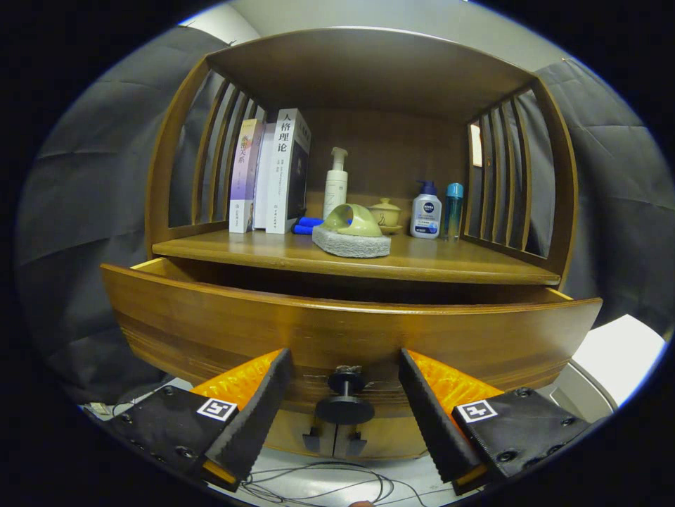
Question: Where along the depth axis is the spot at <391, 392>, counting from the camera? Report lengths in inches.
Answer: From where the picture was taken, the spot at <391, 392> is about 5.6 inches away.

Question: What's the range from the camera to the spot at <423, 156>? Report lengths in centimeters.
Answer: Along the camera's viewing axis, the spot at <423, 156> is 49.6 centimeters out.

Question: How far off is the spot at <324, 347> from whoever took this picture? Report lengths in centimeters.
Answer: The spot at <324, 347> lies at roughly 14.0 centimeters from the camera.

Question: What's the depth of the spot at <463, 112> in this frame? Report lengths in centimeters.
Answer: The estimated depth of the spot at <463, 112> from the camera is 38.8 centimeters.

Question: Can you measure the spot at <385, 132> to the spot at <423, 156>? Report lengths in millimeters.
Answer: The estimated distance from the spot at <423, 156> to the spot at <385, 132> is 117 millimeters.

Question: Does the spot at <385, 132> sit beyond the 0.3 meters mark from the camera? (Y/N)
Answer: Y.

